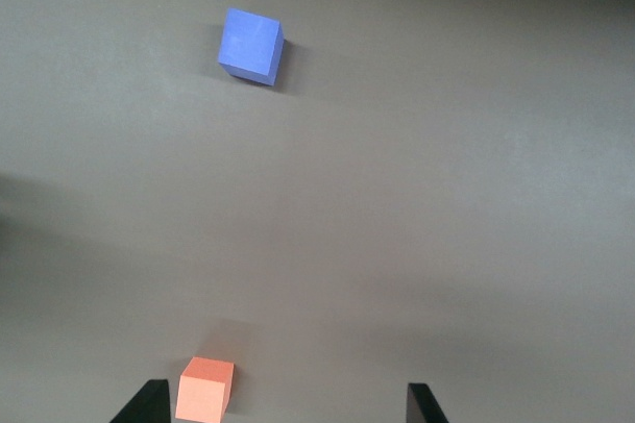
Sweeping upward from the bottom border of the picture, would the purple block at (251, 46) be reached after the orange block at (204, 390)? yes
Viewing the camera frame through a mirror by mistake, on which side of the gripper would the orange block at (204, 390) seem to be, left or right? right
